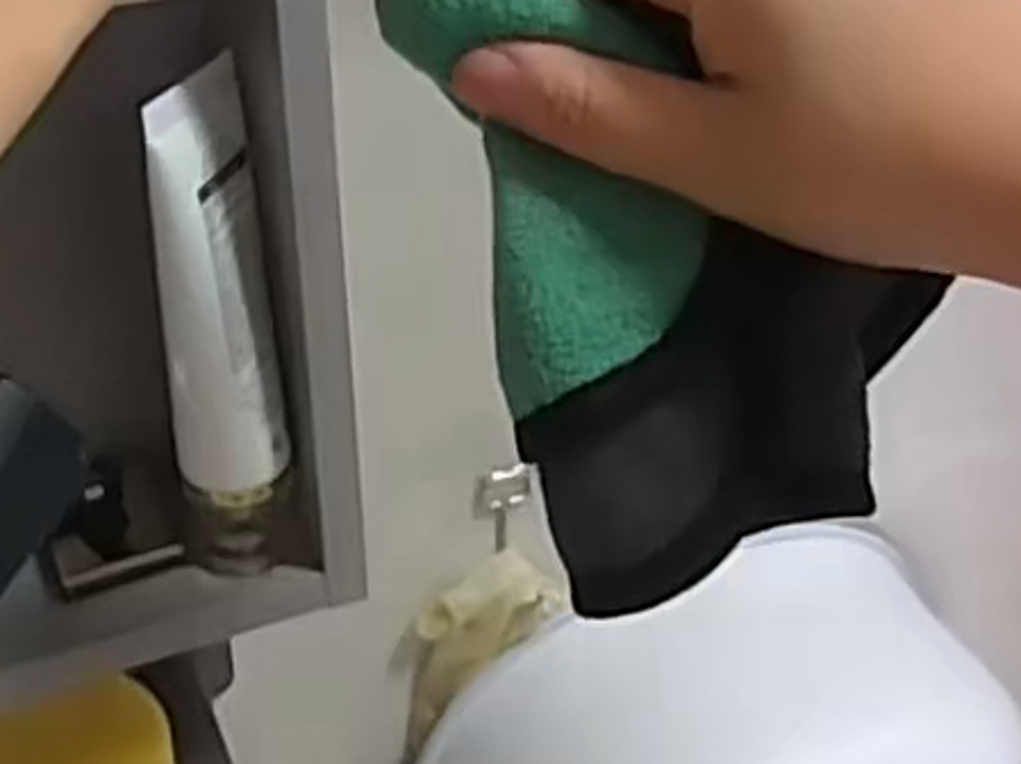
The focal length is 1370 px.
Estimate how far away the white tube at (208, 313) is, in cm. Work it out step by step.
Edge pixels: (185, 78), (248, 574)
Physical size: about 16.7 cm
Size in the image = sqrt((248 - 185)^2 + (574 - 78)^2) = 500 px
Depth = focal length * physical size / size in the image = 1370 * 16.7 / 500 = 45.8 cm
